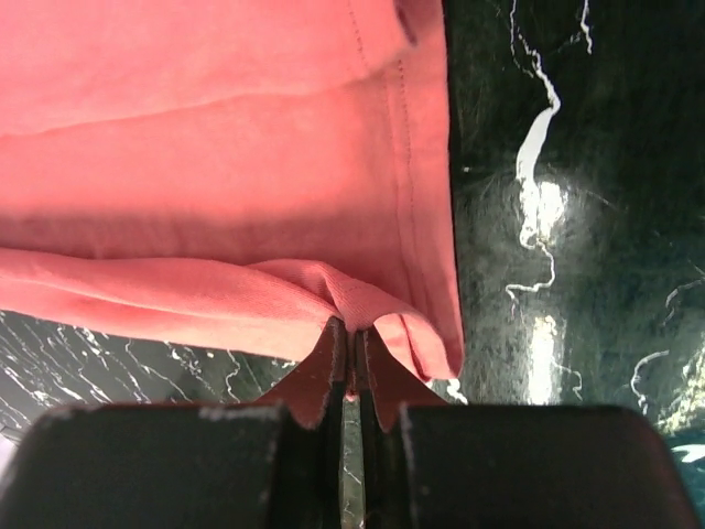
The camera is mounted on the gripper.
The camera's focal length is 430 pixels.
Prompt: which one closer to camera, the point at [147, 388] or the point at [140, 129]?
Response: point at [140, 129]

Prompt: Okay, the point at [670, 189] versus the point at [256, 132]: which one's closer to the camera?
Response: point at [670, 189]

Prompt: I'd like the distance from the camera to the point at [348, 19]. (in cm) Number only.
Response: 11.4

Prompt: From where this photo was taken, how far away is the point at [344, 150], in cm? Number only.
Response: 13.9

